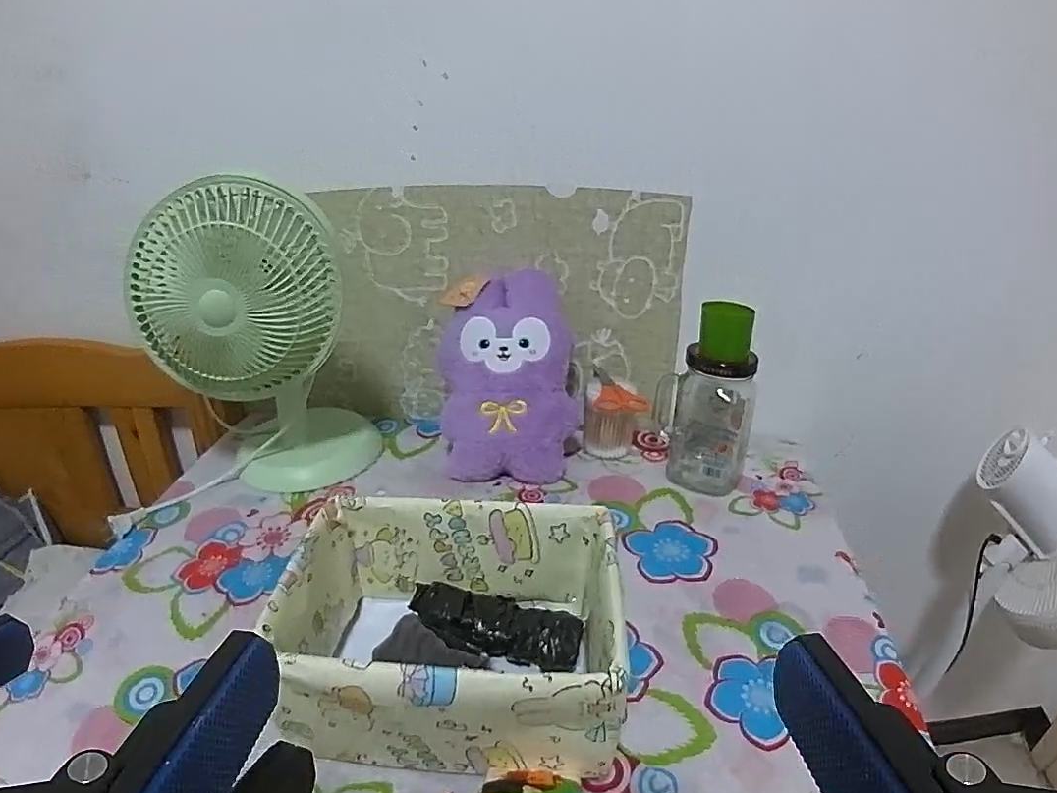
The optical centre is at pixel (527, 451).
Q1. What is the 3D position of the purple plush rabbit relative to the camera, given as x, y, z in metres with axes x right, y up, z backward?
A1. (-0.015, 0.049, -0.593)

Q2. Report the vector from the camera to the green lid as three numbers in metres, with axes x right, y up, z backward.
A2. (0.183, 0.133, -0.530)

Q3. x, y, z in metres of the light green desk fan relative to the camera (x right, y up, z backward)?
A3. (-0.247, 0.162, -0.450)

